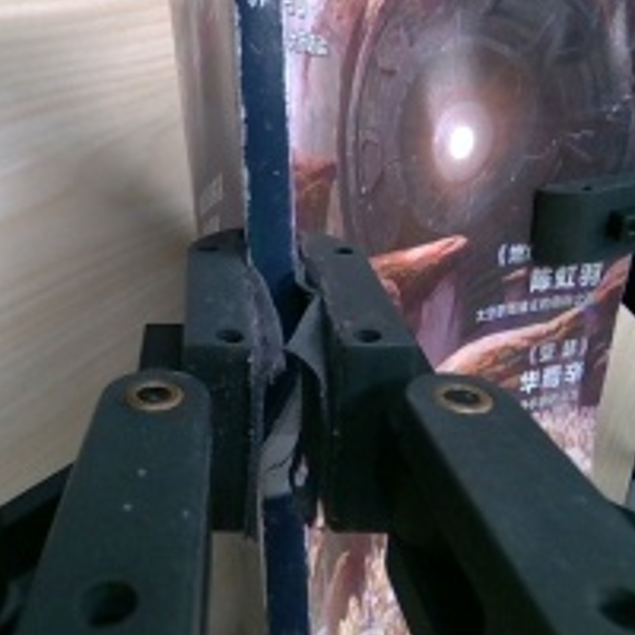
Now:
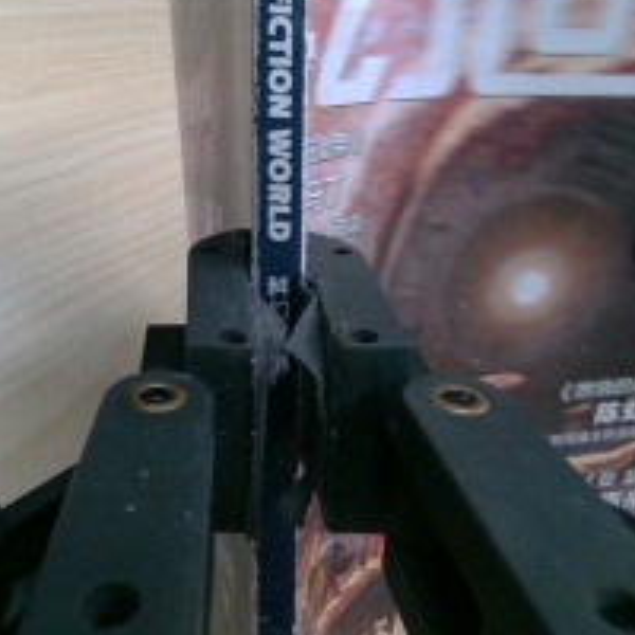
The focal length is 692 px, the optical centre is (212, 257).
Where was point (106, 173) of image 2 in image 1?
[89, 4]
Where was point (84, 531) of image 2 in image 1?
on the gripper
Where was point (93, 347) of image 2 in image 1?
[66, 156]
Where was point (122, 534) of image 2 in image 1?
on the gripper
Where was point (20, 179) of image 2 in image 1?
out of view
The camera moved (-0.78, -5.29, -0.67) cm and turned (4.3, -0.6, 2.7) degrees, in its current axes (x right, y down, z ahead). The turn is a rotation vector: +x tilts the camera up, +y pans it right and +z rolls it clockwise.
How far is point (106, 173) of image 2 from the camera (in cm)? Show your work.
Same point in image 1: (89, 4)
Lens distortion: small
With the camera's turn undone = (89, 4) rotated by (-4.3, 0.6, -2.7) degrees = (89, 67)
Shift in y = 67 − 173 = -106 px
Pixels from centre = 67 − 257 = -190 px
Depth = (focal length × move down − pixels from centre × move ahead) ÷ shift = (692 × (-5.29) − (-190) × (-0.67)) ÷ (-106) = (-3660.68 − 127.3) ÷ (-106) = -3787.98 ÷ (-106) = 35.7 cm
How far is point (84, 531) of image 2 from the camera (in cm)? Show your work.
Same point in image 1: it moves with the camera, so can't triangulate
Depth ≈ 5.4 cm
